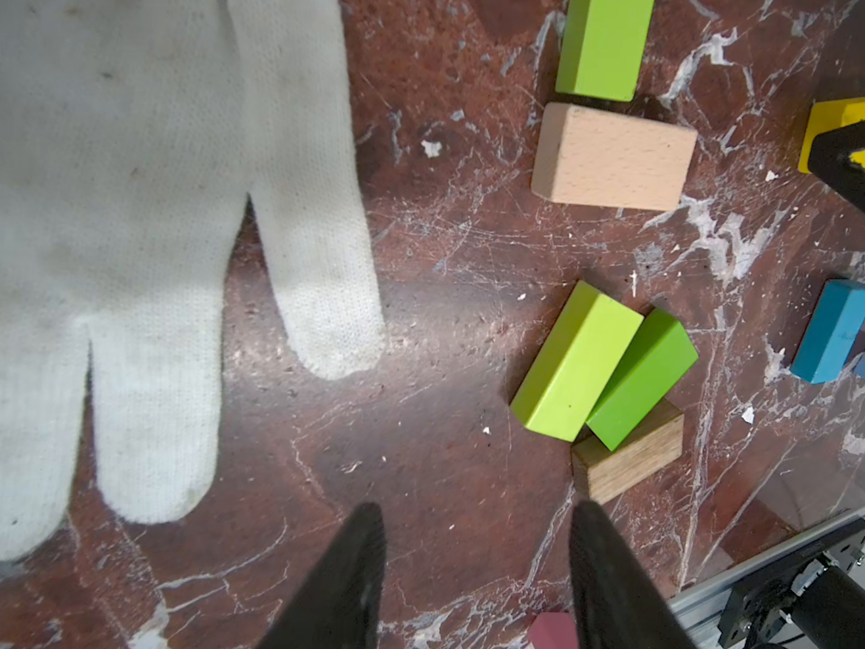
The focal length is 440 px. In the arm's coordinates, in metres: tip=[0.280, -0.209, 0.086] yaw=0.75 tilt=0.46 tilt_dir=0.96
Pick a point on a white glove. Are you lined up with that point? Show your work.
White glove: pixel (54, 156)
Going straight down, the gripper lands at: (387, 353)
Gap right in the image ≈ -0.070 m
Gap up in the image ≈ 0.070 m
Image right, in the arm's axes = (cos(yaw), sin(yaw)) = (cos(0.75), sin(0.75)) = (0.732, 0.682)
Image up, in the arm's axes = (-sin(yaw), cos(yaw)) = (-0.682, 0.732)
Move = gap right * image right + gap up * image up = -0.070 * (0.732, 0.682) + 0.070 * (-0.682, 0.732) = (-0.099, 0.003) m
Target = tip + move = (0.280, -0.209) + (-0.099, 0.003) = (0.181, -0.206) m
Length of the move = sqrt((-0.099)^2 + 0.003^2) = 0.099 m
Lined up (within 0.02 m)? 0.099 >= 0.02, so no
